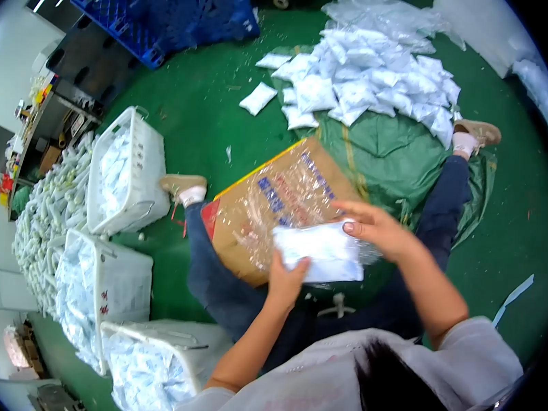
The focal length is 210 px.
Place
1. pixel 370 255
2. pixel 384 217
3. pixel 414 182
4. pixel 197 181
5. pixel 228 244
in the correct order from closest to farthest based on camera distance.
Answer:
1. pixel 384 217
2. pixel 370 255
3. pixel 228 244
4. pixel 414 182
5. pixel 197 181

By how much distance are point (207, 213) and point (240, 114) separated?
0.580 m

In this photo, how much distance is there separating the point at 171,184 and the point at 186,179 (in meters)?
0.087

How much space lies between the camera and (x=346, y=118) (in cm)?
74.7

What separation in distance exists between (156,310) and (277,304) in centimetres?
84.4

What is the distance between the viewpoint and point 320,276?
0.357 m

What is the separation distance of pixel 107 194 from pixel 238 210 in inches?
28.59

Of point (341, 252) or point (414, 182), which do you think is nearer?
point (341, 252)

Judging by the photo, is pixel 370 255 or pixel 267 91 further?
pixel 267 91

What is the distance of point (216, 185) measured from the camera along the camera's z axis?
90.0 cm

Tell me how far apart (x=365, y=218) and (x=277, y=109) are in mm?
726

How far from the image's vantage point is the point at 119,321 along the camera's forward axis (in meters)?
0.624

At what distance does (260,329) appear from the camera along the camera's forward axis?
1.121ft

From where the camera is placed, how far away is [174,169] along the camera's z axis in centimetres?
101.2

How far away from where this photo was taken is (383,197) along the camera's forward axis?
658 mm

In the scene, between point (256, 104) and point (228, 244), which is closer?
point (228, 244)

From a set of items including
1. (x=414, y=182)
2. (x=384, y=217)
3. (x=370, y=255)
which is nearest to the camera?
(x=384, y=217)

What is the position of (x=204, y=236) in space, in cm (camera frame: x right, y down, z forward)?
(-22.0, 10.0, 63.6)

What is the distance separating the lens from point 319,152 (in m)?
0.586

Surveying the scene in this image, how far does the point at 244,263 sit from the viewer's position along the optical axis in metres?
0.575

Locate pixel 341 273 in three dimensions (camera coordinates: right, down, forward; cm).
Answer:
(12.2, 12.0, 34.8)

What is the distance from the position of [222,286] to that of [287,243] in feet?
0.792

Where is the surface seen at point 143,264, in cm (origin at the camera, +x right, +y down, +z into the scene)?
(-62.0, 29.1, 84.6)
